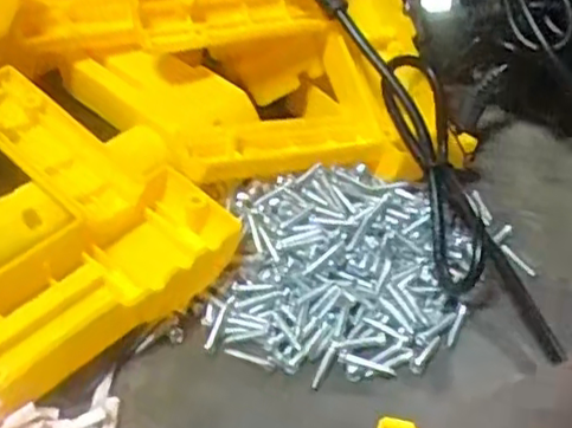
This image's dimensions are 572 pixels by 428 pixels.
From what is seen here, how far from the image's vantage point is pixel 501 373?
303mm

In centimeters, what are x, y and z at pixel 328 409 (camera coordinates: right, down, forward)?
(1.6, 7.4, 29.3)

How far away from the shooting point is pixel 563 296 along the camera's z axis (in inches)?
13.42

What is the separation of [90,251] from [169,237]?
3.4 cm

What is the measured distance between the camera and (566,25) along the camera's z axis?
1.308 feet

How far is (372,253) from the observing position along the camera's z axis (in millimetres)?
343

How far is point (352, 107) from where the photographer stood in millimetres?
400

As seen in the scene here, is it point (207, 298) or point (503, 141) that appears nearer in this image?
point (207, 298)

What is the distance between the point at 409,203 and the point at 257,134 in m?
0.080

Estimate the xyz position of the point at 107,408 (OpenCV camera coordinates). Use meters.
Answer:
(-0.067, 0.073, 0.292)

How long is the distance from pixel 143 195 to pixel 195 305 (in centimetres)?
5.2

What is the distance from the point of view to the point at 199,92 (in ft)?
1.264

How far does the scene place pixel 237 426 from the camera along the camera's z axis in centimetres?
29.0

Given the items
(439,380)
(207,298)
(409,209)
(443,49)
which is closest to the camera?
(439,380)

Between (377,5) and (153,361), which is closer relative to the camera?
(153,361)

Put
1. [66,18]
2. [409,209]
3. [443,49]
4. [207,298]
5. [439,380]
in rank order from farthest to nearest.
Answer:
[443,49]
[66,18]
[409,209]
[207,298]
[439,380]

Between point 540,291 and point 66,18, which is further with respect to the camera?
point 66,18

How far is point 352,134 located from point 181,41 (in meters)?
0.095

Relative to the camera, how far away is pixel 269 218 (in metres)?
0.348

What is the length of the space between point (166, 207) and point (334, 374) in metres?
0.105

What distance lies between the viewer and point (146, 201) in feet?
1.118

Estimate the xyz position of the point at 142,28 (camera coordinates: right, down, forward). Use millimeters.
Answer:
(-68, -88, 379)

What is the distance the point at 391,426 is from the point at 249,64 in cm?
22.1
